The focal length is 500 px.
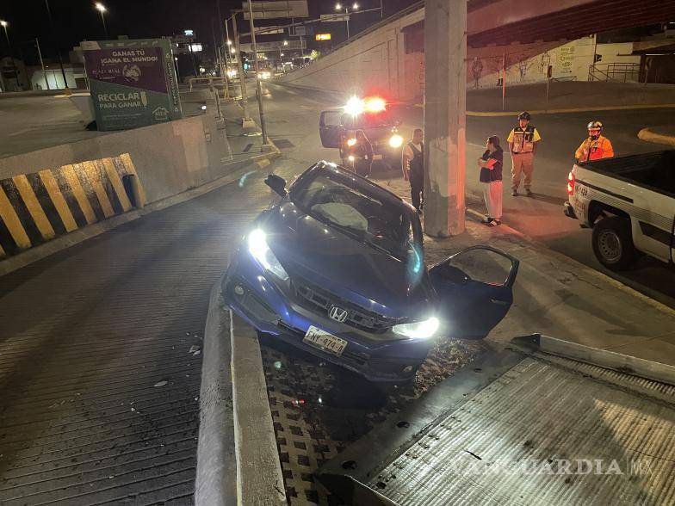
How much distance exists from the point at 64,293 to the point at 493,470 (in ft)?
18.4

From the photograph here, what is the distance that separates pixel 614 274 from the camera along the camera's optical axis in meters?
7.36

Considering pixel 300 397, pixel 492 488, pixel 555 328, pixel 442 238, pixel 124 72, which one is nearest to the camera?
pixel 492 488

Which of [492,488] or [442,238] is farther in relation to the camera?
[442,238]

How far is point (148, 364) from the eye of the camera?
4648mm

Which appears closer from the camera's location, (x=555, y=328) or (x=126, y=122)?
(x=555, y=328)

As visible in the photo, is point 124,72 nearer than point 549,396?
No

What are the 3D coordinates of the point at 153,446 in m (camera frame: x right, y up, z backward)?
(-1.31, -1.37, -3.53)

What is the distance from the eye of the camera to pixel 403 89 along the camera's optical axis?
40125 millimetres

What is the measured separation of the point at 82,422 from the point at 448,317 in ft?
11.5

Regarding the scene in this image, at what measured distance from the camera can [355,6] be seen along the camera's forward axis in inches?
3009

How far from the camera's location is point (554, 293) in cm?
655

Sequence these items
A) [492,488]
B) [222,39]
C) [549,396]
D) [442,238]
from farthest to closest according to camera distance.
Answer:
[222,39] > [442,238] > [549,396] > [492,488]

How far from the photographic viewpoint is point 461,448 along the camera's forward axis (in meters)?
2.81

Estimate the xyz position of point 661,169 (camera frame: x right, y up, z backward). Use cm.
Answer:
(484, 125, -743)

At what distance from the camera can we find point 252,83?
6700cm

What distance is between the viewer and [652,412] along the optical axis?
9.61 feet

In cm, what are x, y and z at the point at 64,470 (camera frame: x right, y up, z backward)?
(-182, -145, -331)

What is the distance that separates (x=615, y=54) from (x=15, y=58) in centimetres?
6784

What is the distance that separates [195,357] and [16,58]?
246ft

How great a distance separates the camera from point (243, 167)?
1540 centimetres

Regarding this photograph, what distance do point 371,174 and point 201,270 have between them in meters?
8.36

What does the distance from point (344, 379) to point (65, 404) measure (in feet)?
7.53
